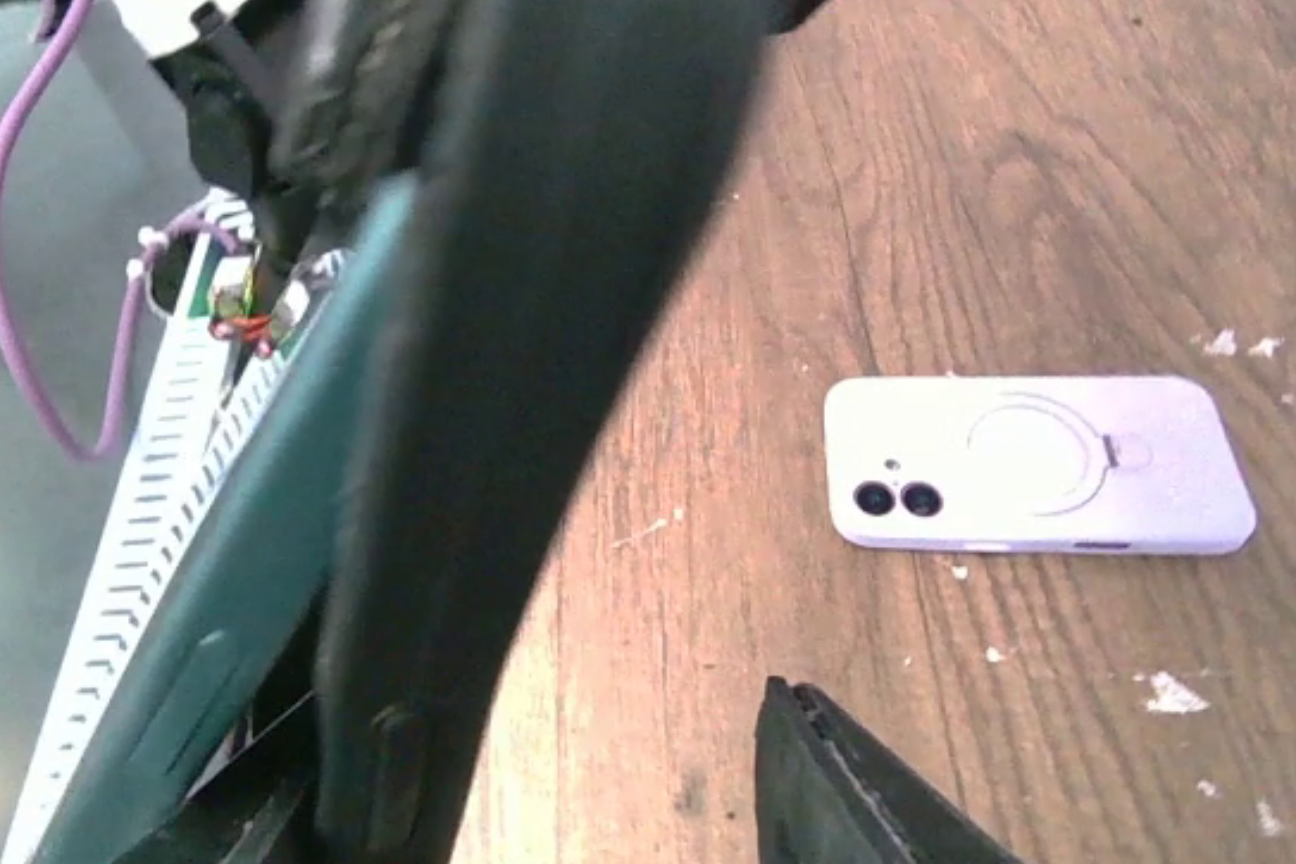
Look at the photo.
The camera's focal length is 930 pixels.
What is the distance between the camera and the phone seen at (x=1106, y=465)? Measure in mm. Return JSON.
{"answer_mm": 357}
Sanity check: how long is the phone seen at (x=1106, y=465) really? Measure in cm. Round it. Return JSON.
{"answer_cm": 15}
